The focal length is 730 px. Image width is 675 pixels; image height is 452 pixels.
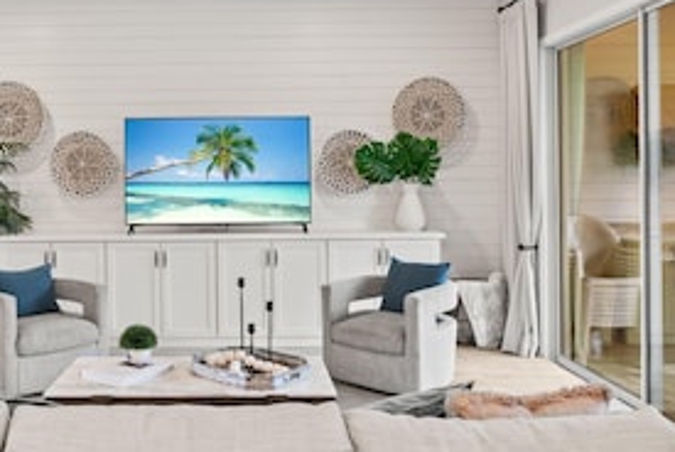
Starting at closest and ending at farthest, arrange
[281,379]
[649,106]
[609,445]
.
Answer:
[609,445]
[281,379]
[649,106]

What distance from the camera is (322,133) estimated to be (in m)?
5.76

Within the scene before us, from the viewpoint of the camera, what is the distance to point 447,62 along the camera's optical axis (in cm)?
585

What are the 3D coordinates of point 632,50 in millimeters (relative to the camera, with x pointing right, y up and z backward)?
(1616, 997, -4307)

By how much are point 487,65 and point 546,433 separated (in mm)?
4719

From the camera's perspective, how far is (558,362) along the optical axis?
533 cm

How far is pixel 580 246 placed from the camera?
5.09 metres

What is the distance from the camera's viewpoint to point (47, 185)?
554 cm

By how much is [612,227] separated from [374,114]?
1.98 metres

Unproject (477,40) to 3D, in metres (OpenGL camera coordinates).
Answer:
(1.07, 1.47, -5.87)

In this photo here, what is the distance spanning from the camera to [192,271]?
523cm

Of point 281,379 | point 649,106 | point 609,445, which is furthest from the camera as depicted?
point 649,106

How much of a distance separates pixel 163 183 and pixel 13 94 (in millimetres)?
1405

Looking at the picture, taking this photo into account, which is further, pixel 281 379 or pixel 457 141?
pixel 457 141

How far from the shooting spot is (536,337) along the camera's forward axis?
547 centimetres

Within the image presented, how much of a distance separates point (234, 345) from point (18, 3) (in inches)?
125

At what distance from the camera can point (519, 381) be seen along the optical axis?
15.8 ft

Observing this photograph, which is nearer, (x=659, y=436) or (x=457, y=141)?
(x=659, y=436)

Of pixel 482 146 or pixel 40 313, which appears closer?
pixel 40 313

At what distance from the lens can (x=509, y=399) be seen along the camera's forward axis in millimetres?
1844

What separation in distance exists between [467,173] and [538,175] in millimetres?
690

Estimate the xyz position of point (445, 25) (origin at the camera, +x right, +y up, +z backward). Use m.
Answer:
(0.82, 1.59, -5.83)

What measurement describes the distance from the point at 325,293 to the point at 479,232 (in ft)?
6.36
